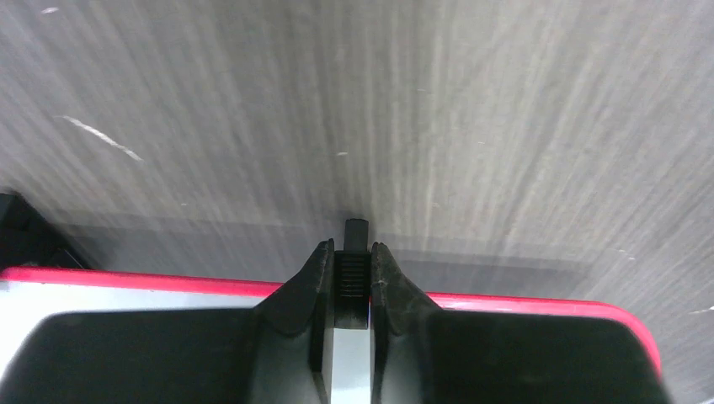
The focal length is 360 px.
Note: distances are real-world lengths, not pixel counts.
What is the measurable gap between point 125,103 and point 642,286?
23.4cm

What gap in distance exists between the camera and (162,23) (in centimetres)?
9.1

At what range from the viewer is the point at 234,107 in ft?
0.36

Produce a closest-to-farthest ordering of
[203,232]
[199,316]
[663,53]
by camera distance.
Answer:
1. [199,316]
2. [663,53]
3. [203,232]

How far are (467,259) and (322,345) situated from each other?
0.343 ft

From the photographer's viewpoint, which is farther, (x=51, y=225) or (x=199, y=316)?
(x=51, y=225)

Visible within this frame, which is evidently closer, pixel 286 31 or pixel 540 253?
pixel 286 31

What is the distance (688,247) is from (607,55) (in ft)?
0.37

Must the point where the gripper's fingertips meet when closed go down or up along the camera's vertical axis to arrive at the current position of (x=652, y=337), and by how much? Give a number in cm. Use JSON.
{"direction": "down", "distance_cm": 6.5}

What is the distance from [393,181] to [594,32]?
0.07 metres

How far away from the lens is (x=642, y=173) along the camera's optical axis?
0.12 m

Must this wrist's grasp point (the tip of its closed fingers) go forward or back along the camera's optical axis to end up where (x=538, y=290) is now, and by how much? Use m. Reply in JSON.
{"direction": "forward", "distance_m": 0.036}

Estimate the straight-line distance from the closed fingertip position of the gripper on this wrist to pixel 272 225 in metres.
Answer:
0.03

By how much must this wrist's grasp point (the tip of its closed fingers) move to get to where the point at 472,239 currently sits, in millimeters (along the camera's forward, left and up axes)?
(5, -52, 3)

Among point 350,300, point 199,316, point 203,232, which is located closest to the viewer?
point 199,316

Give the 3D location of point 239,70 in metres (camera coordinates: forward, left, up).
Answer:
(0.100, 0.032, 0.037)

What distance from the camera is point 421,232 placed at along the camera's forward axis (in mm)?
152

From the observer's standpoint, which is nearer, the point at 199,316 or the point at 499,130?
the point at 199,316

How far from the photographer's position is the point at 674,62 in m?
0.09

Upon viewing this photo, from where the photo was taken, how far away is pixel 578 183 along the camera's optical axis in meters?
0.13

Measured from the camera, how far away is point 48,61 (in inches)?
3.94

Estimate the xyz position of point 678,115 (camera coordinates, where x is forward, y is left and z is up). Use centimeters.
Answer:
(10.5, -9.4, 2.6)

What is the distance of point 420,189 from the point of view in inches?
5.23

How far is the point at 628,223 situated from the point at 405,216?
0.290 feet

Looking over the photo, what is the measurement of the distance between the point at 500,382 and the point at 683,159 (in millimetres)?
131

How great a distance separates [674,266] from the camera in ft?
0.54

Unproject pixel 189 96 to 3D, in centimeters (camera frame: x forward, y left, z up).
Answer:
(10.7, 4.9, 3.2)
